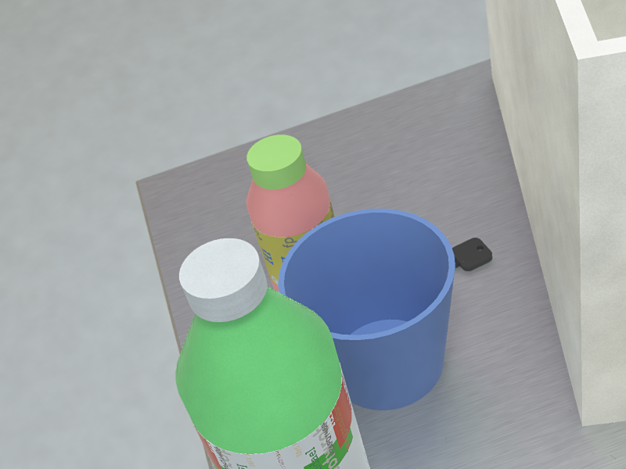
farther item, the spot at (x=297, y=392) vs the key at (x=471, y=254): The key at (x=471, y=254)
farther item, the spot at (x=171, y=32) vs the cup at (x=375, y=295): The spot at (x=171, y=32)
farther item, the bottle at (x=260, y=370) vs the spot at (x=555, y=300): The spot at (x=555, y=300)
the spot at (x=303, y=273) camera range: 51.3 cm
